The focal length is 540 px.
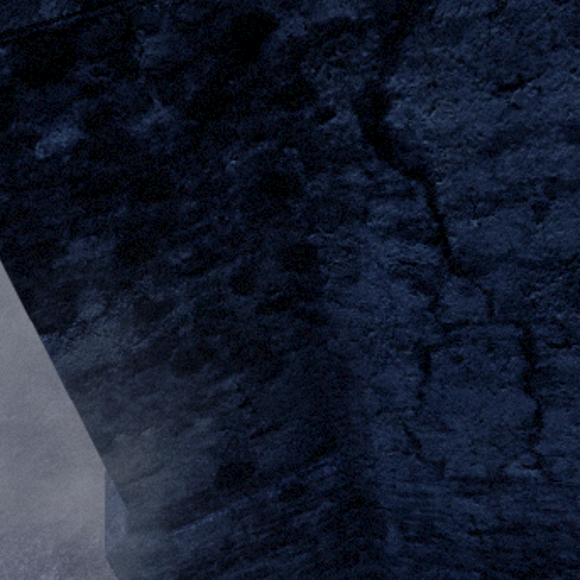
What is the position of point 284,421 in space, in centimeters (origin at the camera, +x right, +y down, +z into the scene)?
(-4, 69, 292)

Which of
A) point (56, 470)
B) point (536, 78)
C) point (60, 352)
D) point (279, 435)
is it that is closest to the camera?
point (536, 78)

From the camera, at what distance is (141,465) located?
2.67m

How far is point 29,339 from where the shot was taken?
992 cm

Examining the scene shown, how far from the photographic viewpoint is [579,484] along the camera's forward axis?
8.93 ft

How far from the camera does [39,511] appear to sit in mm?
6197

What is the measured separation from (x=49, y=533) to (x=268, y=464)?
4.27 metres

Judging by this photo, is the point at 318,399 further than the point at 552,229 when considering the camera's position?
Yes

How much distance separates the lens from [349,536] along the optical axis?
339 cm

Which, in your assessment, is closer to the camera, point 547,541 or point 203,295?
point 203,295

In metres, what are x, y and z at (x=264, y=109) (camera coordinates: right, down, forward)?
(-0.11, -0.73, 2.16)

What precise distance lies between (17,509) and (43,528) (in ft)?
1.85

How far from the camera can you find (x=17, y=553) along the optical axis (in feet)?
18.8

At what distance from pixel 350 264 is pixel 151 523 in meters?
1.73

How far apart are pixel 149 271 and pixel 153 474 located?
1.11 metres

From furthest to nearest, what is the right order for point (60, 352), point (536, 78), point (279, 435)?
point (279, 435) > point (60, 352) > point (536, 78)

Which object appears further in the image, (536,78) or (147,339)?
(147,339)

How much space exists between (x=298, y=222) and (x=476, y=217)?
710 millimetres

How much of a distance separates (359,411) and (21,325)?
959 cm

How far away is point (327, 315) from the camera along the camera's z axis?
262 cm

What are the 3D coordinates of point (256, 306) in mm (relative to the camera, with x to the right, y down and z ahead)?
(-170, 75, 2547)

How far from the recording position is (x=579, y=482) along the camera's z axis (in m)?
2.72

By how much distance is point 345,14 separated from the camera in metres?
1.90
